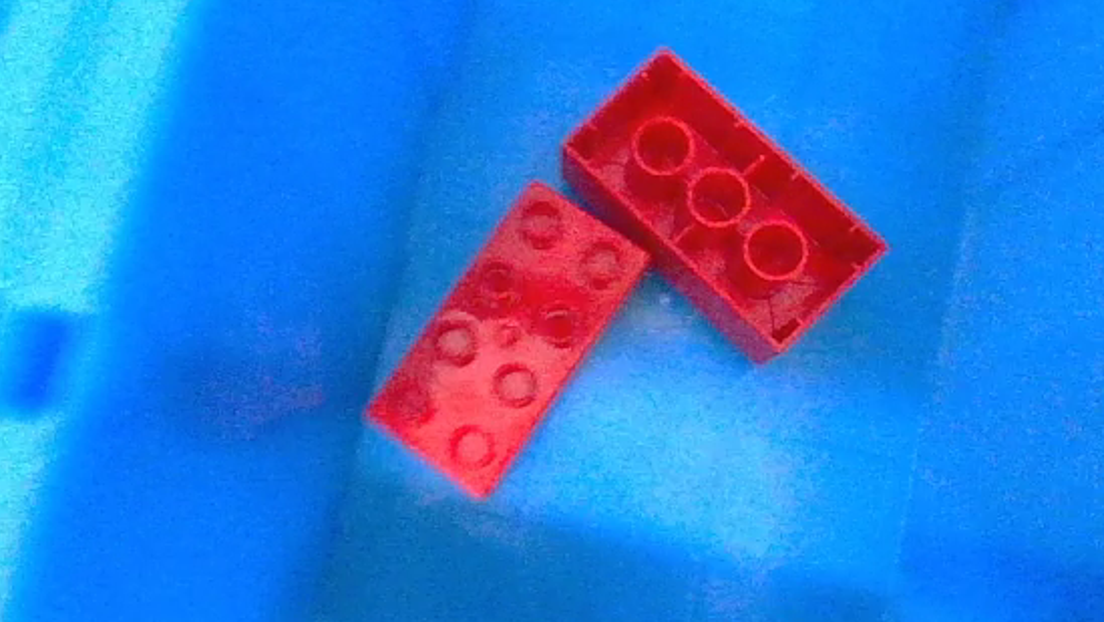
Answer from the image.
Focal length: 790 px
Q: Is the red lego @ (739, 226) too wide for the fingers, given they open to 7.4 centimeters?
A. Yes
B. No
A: B
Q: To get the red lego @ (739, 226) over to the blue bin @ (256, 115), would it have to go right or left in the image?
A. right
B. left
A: B
